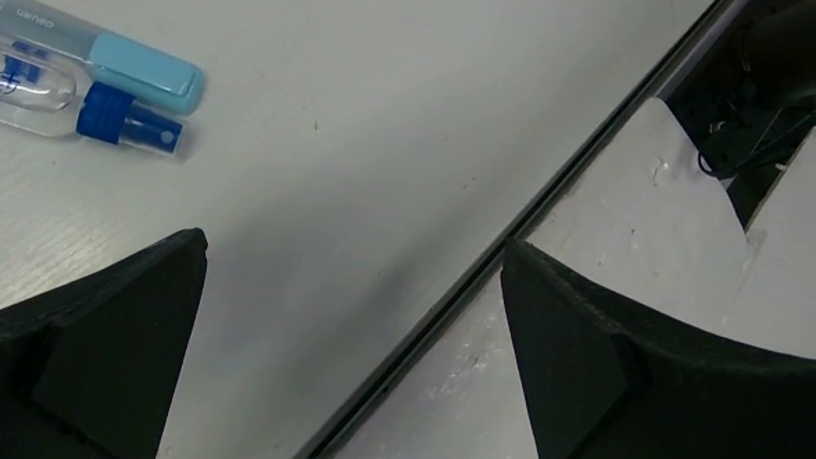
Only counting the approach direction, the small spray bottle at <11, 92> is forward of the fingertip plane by 3 inches.
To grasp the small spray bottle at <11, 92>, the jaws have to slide left.
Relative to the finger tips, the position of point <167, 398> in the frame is lower.
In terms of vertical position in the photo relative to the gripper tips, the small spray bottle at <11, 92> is further up.
